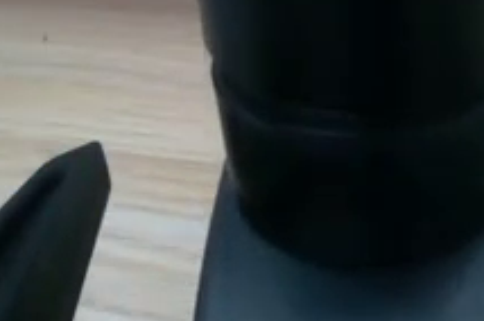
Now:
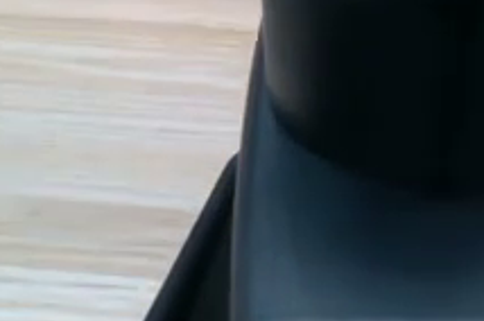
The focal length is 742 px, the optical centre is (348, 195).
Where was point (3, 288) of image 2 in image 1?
out of view
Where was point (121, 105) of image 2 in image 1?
out of view
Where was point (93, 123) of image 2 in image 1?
out of view
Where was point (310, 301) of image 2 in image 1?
on the gripper
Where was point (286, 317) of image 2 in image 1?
on the gripper
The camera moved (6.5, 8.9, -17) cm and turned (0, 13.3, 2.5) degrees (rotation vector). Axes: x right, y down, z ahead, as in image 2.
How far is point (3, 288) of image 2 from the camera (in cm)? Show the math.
Same point in image 1: out of view, so can't triangulate
Depth ~ 26.2 cm
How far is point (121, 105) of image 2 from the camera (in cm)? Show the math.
Same point in image 1: out of view, so can't triangulate
Depth ~ 34.1 cm
